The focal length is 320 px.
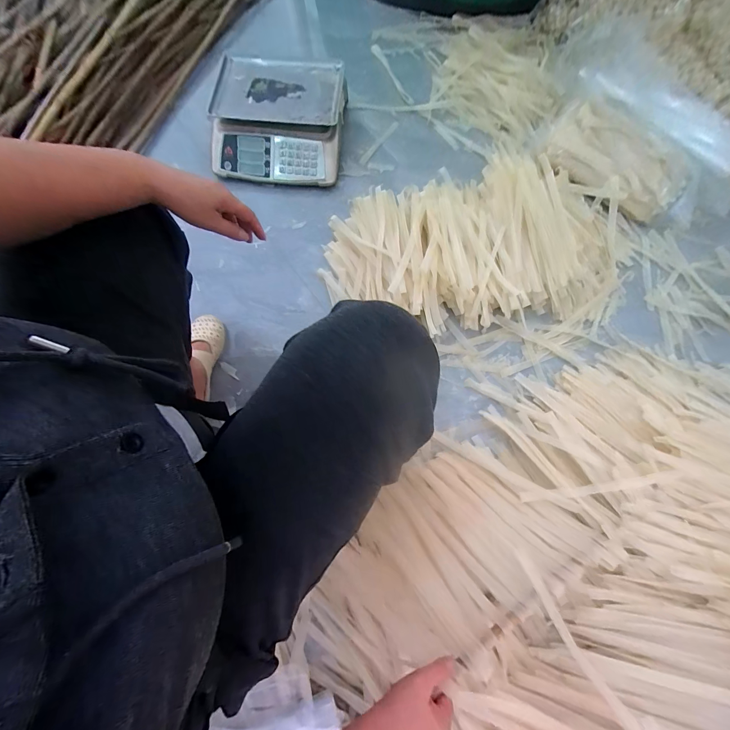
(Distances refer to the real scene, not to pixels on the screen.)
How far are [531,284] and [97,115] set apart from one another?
132.8 centimetres

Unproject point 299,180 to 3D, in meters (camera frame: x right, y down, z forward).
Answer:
(-0.180, -0.508, 0.872)

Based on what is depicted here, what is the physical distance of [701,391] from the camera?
2.353ft

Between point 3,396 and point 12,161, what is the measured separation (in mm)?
248

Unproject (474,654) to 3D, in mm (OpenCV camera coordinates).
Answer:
(151, 401, 439)

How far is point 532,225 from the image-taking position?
729mm

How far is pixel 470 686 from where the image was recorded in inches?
19.68

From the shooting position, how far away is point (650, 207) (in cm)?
82.9

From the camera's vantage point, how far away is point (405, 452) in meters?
0.278

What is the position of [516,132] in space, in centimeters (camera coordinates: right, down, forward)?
(45.4, -69.7, 95.0)

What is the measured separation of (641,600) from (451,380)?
497 mm

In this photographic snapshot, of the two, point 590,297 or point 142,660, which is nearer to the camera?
point 142,660

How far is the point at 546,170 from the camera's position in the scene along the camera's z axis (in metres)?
0.827

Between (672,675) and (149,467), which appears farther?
(672,675)

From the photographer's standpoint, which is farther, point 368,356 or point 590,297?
point 590,297

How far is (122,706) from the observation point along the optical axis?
131 mm

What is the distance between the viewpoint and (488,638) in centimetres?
45.3

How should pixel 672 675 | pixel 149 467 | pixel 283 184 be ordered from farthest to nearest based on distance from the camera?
1. pixel 283 184
2. pixel 672 675
3. pixel 149 467

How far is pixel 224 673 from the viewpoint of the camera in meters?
0.286

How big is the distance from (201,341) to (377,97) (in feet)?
3.121

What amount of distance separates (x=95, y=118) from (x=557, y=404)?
1511 mm

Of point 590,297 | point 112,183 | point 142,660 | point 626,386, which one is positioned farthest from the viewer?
point 590,297

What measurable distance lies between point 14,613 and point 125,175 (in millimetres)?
374
